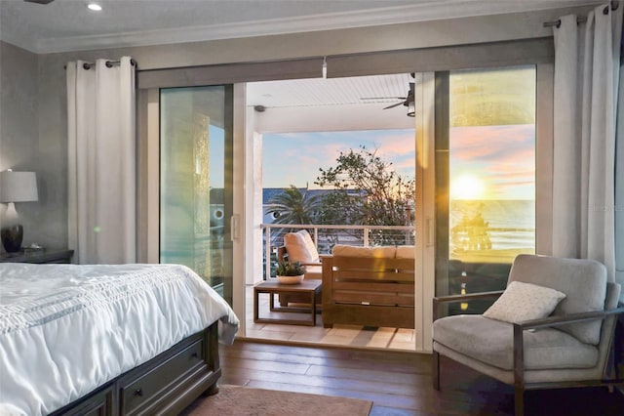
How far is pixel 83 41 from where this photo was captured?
4273mm

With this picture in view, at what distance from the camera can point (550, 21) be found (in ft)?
11.0

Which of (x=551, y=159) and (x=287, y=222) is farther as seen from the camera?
(x=287, y=222)

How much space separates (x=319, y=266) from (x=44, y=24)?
376 centimetres

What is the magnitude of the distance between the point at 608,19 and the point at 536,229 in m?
1.48

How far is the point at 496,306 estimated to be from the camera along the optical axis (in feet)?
10.1

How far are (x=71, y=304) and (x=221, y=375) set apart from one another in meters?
1.64

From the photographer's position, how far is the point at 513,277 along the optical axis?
3.23 m

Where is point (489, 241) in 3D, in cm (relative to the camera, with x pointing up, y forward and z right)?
(-26, 366, 137)

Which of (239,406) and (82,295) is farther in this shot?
(239,406)

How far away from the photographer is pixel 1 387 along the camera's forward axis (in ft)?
4.82

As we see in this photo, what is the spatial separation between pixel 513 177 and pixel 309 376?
210 cm

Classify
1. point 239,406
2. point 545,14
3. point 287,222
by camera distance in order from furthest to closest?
point 287,222
point 545,14
point 239,406

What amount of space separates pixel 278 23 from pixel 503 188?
219cm

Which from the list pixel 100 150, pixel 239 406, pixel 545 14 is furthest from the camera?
pixel 100 150

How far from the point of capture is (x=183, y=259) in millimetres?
4305

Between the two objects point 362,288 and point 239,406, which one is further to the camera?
point 362,288

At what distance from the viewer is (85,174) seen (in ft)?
13.8

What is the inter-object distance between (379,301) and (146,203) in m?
2.31

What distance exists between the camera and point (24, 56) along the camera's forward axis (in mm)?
4332

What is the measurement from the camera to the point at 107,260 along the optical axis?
4.19 metres

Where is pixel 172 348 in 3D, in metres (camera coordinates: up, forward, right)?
(-0.74, 2.52, -0.74)

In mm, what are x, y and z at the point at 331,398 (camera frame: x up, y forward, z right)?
(-1167, 2916, 122)
